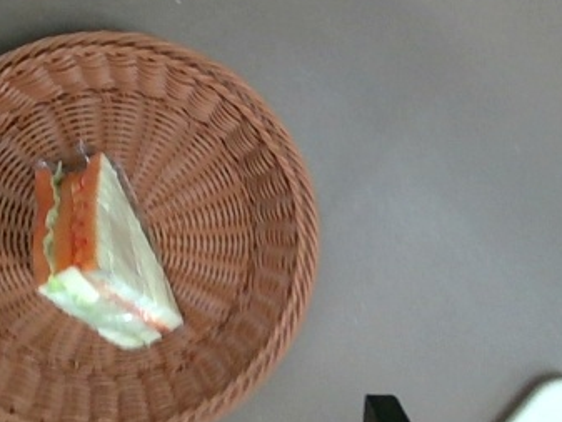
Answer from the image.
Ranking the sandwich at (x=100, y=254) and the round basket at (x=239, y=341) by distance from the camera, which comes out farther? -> the round basket
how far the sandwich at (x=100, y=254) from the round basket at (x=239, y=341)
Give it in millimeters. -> 164 mm
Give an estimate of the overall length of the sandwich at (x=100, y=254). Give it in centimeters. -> 14.4 cm
